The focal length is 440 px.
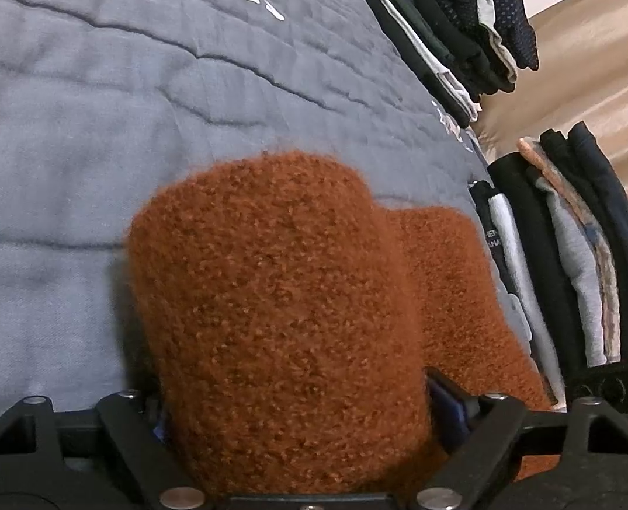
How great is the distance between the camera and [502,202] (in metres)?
0.57

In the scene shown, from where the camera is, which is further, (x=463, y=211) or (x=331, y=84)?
(x=463, y=211)

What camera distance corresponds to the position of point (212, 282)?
0.09 meters

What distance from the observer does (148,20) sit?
0.19 m

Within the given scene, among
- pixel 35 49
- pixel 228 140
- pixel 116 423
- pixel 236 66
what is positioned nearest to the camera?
pixel 116 423

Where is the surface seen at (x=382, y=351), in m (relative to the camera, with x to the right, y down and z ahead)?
(0.015, 0.021, 0.092)

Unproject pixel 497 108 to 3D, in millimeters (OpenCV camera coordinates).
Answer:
(689, -555, 1481)

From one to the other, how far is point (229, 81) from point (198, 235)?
0.17 meters

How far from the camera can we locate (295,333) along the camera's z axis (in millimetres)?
87

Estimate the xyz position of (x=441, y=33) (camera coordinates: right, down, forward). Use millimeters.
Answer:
(224, -391, 676)

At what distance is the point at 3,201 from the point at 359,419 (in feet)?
0.36

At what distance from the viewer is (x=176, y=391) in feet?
0.30

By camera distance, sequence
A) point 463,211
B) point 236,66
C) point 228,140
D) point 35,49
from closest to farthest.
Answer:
1. point 35,49
2. point 228,140
3. point 236,66
4. point 463,211

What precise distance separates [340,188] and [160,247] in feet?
0.14

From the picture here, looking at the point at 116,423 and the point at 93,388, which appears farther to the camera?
the point at 93,388

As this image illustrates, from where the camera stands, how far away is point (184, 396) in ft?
0.29

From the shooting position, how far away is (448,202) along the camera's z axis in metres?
0.46

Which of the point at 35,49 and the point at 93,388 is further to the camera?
the point at 35,49

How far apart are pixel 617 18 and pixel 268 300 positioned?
184.1 cm

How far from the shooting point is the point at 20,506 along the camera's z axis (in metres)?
0.05

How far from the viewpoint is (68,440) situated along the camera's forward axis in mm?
75

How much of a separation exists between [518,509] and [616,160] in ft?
5.13

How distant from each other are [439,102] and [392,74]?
22.6 cm
